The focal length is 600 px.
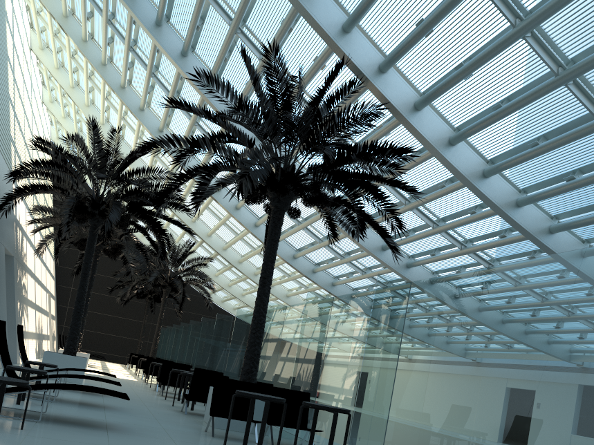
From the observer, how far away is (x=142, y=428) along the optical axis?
813cm

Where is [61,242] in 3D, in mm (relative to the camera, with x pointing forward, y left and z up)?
(22024, 8428, -757)

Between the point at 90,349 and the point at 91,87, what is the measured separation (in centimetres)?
1803

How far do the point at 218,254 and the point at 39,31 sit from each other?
458 inches

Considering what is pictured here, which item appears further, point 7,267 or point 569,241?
point 7,267

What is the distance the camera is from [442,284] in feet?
24.3

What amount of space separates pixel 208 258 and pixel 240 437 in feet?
67.5

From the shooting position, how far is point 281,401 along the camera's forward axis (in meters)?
7.67

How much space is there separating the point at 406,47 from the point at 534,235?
182 inches

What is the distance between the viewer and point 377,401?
7.73 meters

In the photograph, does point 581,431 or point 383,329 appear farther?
point 383,329

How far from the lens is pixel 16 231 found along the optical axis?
1955cm

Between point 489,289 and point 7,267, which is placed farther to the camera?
point 7,267

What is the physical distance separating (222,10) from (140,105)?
9137 mm

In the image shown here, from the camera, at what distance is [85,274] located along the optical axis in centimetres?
1552

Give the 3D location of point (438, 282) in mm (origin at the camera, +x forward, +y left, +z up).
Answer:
(7516, -1773, -741)

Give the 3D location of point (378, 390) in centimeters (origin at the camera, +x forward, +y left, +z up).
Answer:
(776, -109, -221)

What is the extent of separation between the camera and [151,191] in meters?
15.8

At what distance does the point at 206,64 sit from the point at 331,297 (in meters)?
9.18

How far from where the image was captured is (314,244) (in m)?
22.4

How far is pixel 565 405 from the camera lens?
16.1 ft

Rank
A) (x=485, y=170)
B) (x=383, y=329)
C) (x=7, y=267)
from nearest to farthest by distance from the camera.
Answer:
(x=383, y=329) < (x=485, y=170) < (x=7, y=267)

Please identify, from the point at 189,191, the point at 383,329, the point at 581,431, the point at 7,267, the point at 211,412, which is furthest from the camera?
the point at 189,191
